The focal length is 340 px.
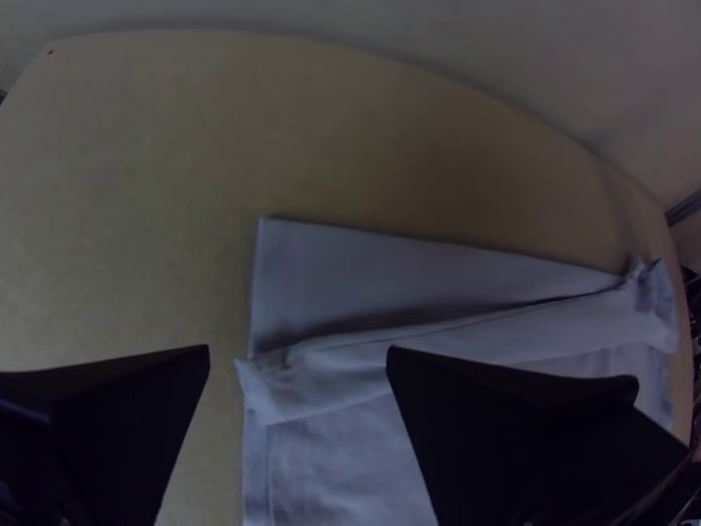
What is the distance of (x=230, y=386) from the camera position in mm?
165

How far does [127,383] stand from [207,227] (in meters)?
0.152

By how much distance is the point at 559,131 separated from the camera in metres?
0.431

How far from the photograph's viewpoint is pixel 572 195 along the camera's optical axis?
1.212 ft

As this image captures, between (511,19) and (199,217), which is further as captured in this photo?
(511,19)

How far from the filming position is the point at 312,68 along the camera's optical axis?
0.912 feet

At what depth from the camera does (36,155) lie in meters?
0.164

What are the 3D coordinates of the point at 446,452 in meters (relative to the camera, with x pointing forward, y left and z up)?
(0.073, -0.026, -0.047)

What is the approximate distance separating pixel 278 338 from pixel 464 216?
7.02 inches

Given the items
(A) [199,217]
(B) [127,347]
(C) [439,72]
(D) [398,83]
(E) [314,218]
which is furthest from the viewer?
(C) [439,72]

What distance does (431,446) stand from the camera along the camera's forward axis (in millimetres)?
80

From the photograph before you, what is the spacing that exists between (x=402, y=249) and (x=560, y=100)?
384 millimetres

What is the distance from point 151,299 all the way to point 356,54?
0.311 meters

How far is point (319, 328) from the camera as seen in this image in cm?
19.4

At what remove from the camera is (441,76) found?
35.3 centimetres

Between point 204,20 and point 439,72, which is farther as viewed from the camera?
point 439,72

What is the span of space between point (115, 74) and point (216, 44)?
102 millimetres

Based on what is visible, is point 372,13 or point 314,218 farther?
point 372,13

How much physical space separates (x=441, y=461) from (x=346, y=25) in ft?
1.254

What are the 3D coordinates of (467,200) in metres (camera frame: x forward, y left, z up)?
(0.276, -0.102, 0.054)

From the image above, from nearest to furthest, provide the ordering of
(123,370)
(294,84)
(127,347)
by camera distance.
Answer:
(123,370)
(127,347)
(294,84)

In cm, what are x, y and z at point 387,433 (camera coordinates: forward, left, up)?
(18.1, -2.5, -10.0)

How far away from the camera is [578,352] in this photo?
0.870ft
